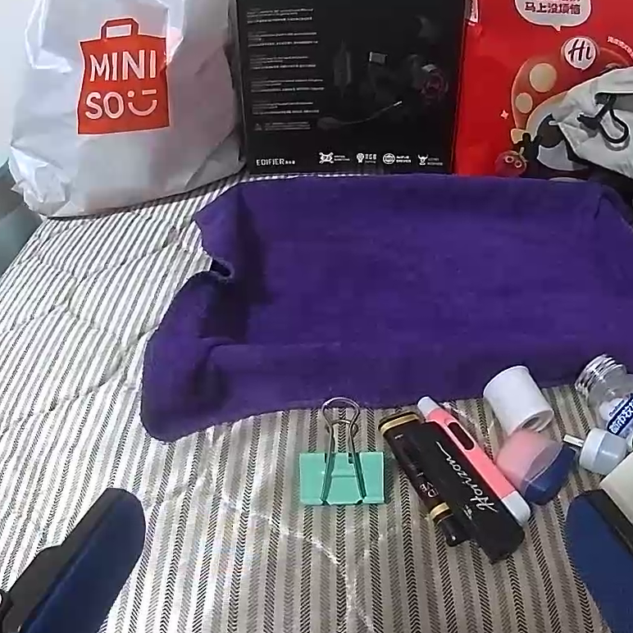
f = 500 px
The white cap seen at (x=517, y=399) would linger in the frame longest under a pan in which direction, right or left?
A. right
B. left
A
Moving the purple towel seen at (x=431, y=289) which way, right or left, would make it more off-centre in the picture?
A. right
B. left
A
Which way, left or right, should the robot turn its wrist to bring the white cap seen at (x=517, y=399) to the middle of the picture?
A. right
B. left
A
